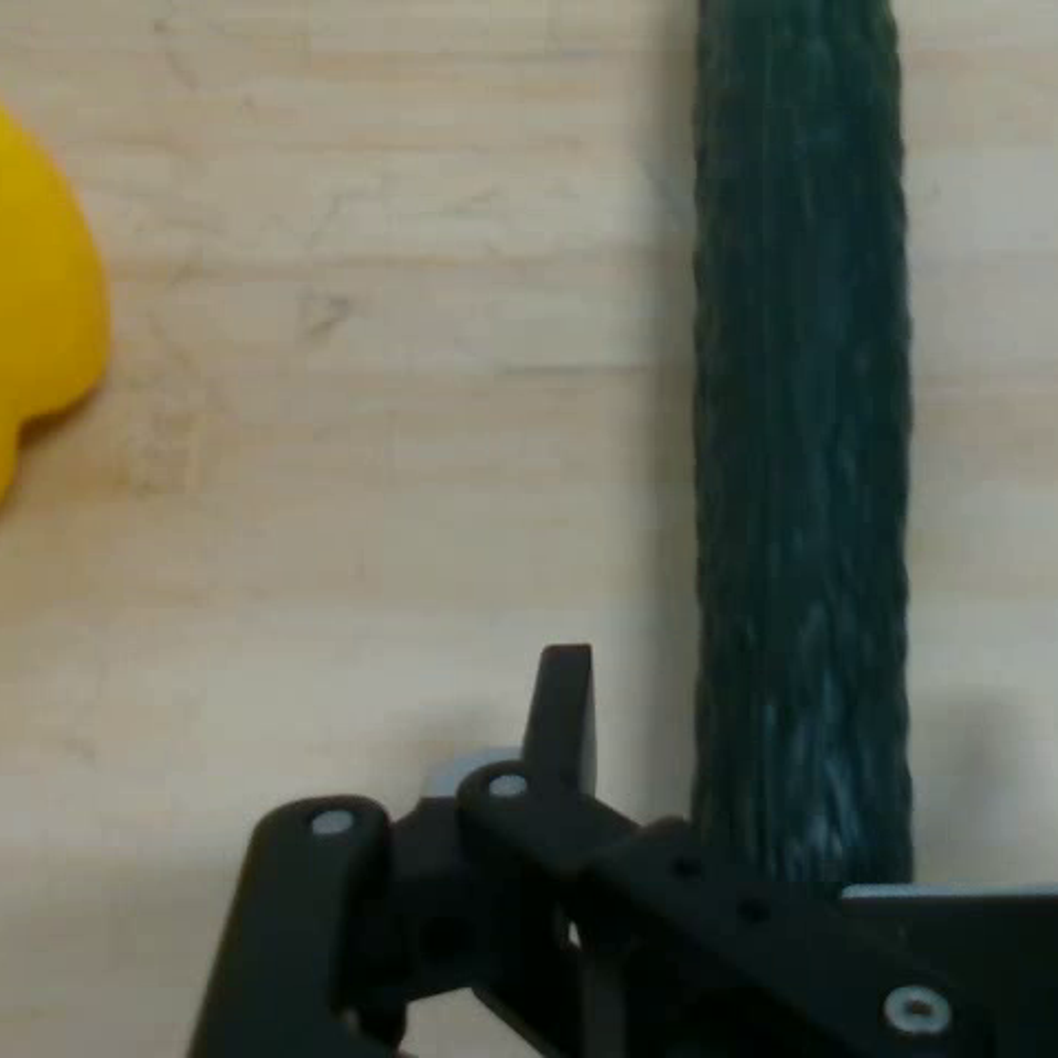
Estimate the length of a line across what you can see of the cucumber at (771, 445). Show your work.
Physical size ~ 3.5 cm
Edge pixels: (696, 446), (907, 445)
Apparent size = sqrt((907 - 696)**2 + (446 - 445)**2) = 211 px
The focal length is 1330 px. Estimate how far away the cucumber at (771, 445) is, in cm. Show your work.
Depth = focal length * physical size / apparent size = 1330 * 3.5 / 211 = 22.1 cm
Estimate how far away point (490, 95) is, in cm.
28.6
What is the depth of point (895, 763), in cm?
20.0
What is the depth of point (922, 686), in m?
0.242
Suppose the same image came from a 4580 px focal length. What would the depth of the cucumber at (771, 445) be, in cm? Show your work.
Depth = focal length * physical size / apparent size = 4580 * 3.5 / 211 = 76.0 cm
